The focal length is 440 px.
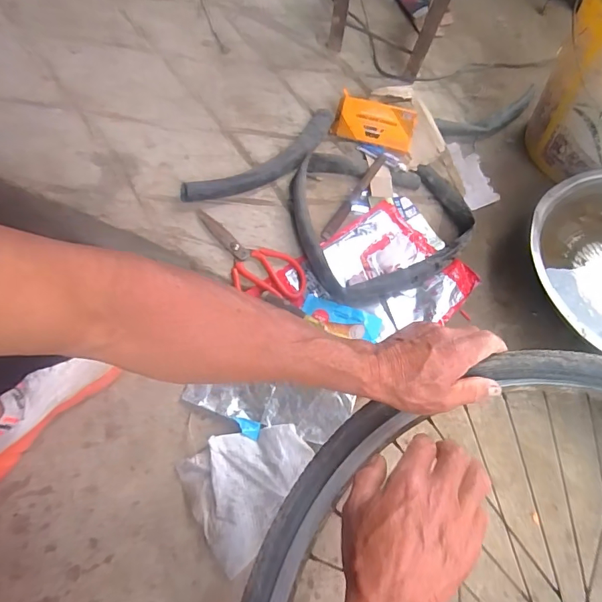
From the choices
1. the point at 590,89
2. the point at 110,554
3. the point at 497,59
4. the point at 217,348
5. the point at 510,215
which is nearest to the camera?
the point at 217,348

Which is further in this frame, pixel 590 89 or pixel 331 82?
pixel 331 82

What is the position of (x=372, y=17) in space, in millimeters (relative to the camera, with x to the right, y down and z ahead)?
(183, -710, 1062)

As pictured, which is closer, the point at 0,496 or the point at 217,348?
the point at 217,348

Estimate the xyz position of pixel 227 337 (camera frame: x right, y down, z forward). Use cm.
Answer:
(-5.3, 2.7, 35.8)

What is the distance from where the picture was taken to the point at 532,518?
20.95 inches

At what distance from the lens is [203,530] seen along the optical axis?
1.821 ft

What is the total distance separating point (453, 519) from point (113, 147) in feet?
2.27

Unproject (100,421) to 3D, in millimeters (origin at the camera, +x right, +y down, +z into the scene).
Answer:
(-248, 151, 622)

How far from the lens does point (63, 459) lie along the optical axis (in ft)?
1.97

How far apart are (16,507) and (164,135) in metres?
0.55

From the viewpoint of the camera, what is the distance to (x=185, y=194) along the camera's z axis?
0.70 metres

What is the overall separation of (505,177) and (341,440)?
0.67 meters

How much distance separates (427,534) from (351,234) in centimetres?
51.4

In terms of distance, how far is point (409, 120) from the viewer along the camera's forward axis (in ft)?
2.57

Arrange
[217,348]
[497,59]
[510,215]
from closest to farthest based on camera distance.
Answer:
1. [217,348]
2. [510,215]
3. [497,59]

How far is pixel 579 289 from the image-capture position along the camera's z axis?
67.7cm

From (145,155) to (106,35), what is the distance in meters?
0.27

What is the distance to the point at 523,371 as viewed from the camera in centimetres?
42.3

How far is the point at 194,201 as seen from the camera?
717 mm

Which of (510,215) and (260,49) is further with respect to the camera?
(260,49)

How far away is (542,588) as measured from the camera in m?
0.51

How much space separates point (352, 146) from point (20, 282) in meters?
0.66
